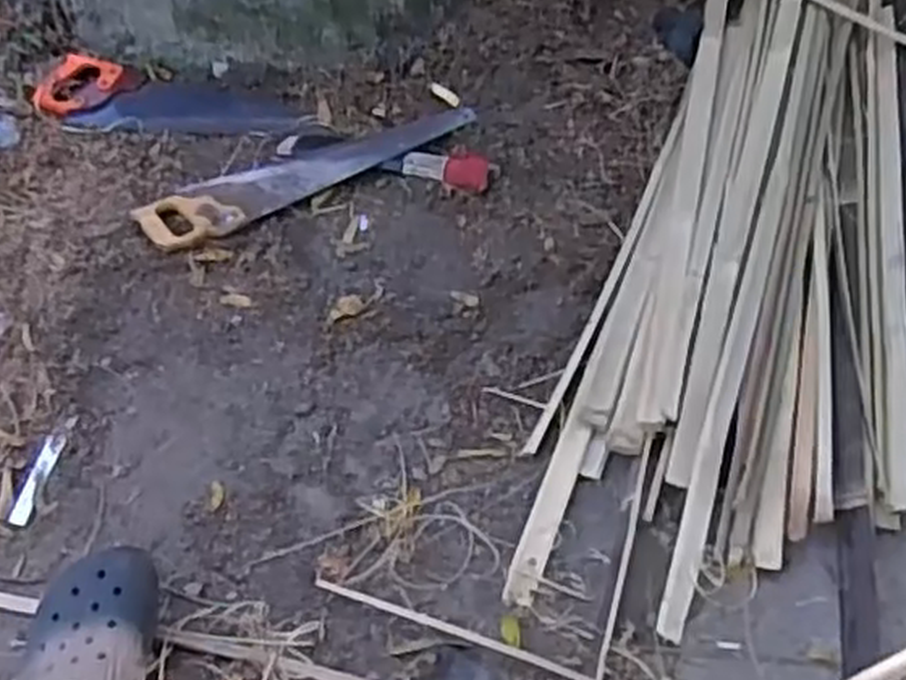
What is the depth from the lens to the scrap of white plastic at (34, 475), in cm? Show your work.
Opposite edges: (58, 433), (15, 527)
Real size parallel to the image plane ≈ 12.0 cm
Size in the image = sqrt((58 - 15)^2 + (527 - 433)^2) = 103 px
Focal length ≈ 970 px
Distance = focal length * real size / size in the image = 970 * 12.0 / 103 = 113.0 cm
